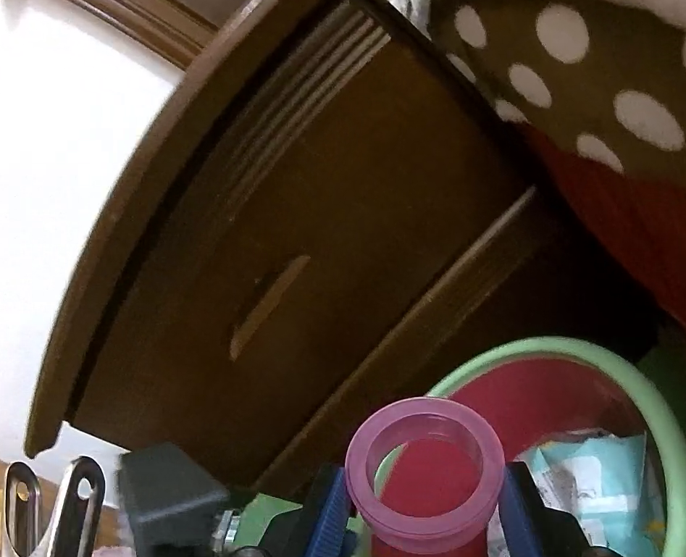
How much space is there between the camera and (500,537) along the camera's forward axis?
32.4cm

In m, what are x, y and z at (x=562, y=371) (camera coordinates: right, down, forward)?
(0.146, 0.059, 0.267)

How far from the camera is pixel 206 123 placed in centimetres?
22.1

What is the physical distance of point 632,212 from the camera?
0.199m

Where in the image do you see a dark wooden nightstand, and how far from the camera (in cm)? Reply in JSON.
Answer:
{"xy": [318, 200], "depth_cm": 28.2}

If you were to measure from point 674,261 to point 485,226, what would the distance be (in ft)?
0.477

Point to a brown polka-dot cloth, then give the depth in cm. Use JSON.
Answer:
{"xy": [644, 113], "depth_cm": 12.5}

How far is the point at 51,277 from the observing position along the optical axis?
0.630 metres

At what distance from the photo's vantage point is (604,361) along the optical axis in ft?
0.727

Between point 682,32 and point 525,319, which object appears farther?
point 525,319

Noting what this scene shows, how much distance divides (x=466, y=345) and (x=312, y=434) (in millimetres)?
158

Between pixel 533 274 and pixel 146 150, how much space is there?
294 millimetres

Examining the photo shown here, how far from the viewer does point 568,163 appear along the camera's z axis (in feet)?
0.746

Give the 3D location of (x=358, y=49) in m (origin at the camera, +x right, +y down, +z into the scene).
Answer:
(0.003, -0.136, 0.239)

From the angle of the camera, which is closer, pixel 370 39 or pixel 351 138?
pixel 370 39

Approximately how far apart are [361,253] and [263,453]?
211mm

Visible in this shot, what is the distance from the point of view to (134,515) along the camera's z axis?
0.108m

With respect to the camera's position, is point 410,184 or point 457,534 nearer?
point 457,534

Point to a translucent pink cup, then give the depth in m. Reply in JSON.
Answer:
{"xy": [427, 475], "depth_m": 0.346}

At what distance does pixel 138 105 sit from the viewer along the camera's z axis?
1.809ft
